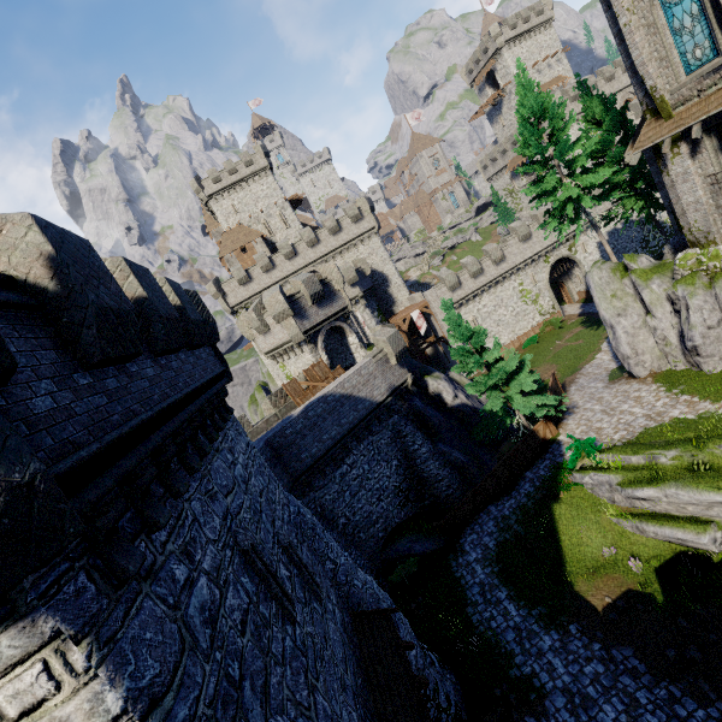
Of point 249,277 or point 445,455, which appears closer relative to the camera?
point 445,455

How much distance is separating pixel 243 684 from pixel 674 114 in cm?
2508

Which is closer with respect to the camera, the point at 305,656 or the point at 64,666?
the point at 64,666

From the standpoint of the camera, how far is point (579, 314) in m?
44.2

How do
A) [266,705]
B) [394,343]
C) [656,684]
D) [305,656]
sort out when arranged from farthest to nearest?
[394,343], [656,684], [305,656], [266,705]

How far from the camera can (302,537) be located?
38.5ft

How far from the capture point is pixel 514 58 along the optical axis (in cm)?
6144

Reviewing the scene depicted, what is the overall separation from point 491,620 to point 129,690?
16.6 metres

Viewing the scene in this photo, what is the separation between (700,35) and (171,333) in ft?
73.9

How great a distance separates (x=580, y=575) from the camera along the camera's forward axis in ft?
51.6

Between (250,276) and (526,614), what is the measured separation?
130 ft

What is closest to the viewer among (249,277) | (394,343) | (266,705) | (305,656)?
(266,705)

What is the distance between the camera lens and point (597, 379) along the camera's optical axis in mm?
27278

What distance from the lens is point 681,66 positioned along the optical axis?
16.5m

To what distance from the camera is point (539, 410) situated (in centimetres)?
2106

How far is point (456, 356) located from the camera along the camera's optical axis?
2269 centimetres

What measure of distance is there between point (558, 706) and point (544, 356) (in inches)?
1228

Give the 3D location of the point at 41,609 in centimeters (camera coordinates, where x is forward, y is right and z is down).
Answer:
(309, -261, 203)

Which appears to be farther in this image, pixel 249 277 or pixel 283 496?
pixel 249 277

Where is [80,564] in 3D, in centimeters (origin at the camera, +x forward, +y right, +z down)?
(351, -261, 189)

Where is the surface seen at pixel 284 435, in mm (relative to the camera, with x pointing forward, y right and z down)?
(19281, -3856, 3721)

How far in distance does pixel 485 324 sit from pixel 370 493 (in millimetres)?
28260

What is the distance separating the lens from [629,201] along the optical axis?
25.7m
